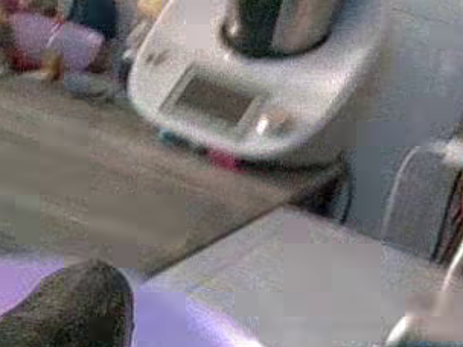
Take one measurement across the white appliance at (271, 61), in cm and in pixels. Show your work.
Real size ≈ 29.7 cm
Edges: (144, 42), (364, 76)
Apparent size = √((364 − 144)² + (76 − 42)²) = 223 px
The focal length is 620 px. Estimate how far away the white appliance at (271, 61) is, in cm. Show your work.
Distance = focal length × real size / apparent size = 620 × 29.7 / 223 = 82.6 cm
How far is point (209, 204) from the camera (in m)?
0.586
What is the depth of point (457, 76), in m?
0.895
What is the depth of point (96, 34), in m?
0.994
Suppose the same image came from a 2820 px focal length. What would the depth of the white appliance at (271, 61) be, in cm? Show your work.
Distance = focal length × real size / apparent size = 2820 × 29.7 / 223 = 375.6 cm
